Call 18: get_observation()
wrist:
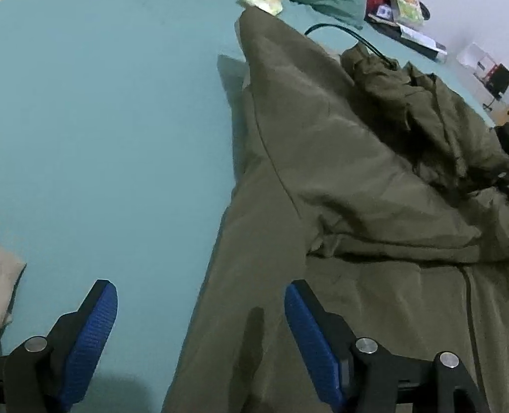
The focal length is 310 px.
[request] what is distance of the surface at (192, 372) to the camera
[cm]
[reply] approx. 12.1 cm
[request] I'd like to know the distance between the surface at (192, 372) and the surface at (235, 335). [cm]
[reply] approx. 2.8 cm
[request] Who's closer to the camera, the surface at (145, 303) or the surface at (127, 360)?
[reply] the surface at (127, 360)
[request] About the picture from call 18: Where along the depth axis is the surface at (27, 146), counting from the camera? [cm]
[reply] approx. 18.4 cm
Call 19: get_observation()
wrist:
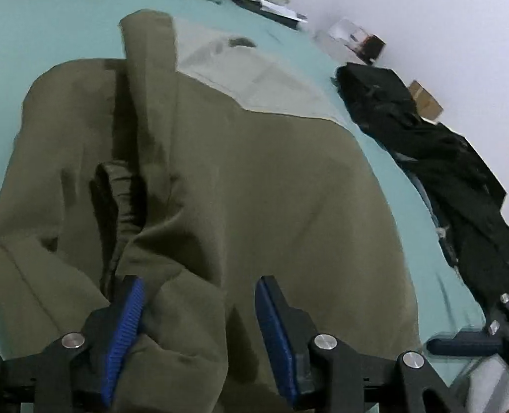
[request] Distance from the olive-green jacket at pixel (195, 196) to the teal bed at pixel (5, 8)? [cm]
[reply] approx. 52.5 cm
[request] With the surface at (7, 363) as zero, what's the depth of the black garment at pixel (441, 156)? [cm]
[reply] approx. 55.3 cm
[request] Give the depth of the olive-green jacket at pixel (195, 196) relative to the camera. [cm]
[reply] approx. 13.0 cm
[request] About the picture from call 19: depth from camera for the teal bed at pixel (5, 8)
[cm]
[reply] approx. 29.9 cm
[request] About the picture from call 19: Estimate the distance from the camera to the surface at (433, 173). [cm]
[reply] approx. 60.2 cm
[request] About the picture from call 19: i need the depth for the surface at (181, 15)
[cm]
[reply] approx. 60.5 cm
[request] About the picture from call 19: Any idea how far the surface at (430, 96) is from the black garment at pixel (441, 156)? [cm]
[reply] approx. 137.6 cm
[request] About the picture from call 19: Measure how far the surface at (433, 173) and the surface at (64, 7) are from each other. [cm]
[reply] approx. 81.4 cm
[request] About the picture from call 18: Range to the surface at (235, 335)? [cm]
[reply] approx. 13.9 cm
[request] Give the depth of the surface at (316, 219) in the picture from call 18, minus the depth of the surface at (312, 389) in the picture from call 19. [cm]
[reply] 12.2 cm
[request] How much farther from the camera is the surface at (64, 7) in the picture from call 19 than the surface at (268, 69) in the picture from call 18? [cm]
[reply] 14.1 cm
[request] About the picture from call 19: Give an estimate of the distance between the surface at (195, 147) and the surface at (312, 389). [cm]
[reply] approx. 11.8 cm
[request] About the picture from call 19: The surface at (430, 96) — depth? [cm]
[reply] approx. 163.9 cm
